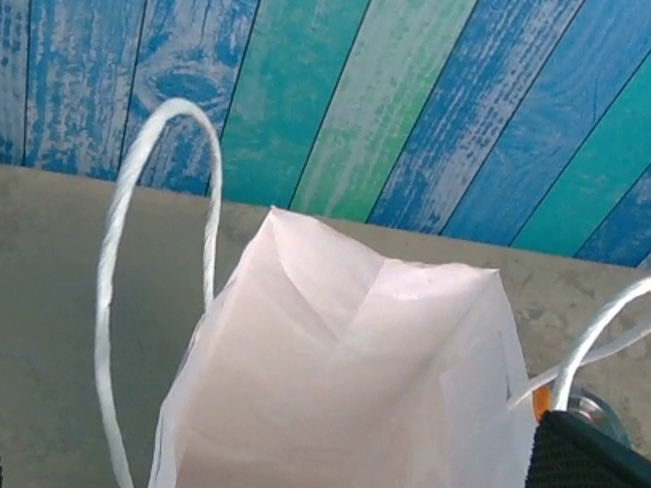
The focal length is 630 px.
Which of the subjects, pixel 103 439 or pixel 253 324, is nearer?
pixel 253 324

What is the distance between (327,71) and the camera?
594 millimetres

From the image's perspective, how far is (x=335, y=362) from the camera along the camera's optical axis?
1.070 feet

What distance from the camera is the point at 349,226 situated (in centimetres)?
69.7

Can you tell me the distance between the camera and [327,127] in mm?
637

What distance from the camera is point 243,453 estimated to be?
15.70 inches

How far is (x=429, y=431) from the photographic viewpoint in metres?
0.300

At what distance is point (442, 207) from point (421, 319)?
1.496 ft

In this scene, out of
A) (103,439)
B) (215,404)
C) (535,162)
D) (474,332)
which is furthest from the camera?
(535,162)

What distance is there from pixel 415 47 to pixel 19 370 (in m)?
0.441

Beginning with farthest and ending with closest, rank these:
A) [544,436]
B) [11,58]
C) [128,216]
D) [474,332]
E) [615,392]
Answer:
1. [615,392]
2. [128,216]
3. [11,58]
4. [474,332]
5. [544,436]

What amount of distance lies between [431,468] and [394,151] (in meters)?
0.429

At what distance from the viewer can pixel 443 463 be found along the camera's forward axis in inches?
11.13

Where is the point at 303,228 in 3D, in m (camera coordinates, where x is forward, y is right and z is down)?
(0.270, -0.010, -0.007)

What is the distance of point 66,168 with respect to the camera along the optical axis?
0.619 metres

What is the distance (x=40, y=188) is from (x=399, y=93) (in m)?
0.362

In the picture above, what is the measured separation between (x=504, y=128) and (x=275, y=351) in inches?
17.36

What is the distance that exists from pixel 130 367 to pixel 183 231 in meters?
0.165

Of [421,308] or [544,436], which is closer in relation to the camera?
[544,436]

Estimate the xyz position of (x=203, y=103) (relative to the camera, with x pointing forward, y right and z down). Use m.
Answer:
(0.595, -0.118, -0.137)

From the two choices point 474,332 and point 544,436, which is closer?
point 544,436

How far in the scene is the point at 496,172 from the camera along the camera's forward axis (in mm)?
712

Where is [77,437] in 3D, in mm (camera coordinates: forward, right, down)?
(430, -176, 138)
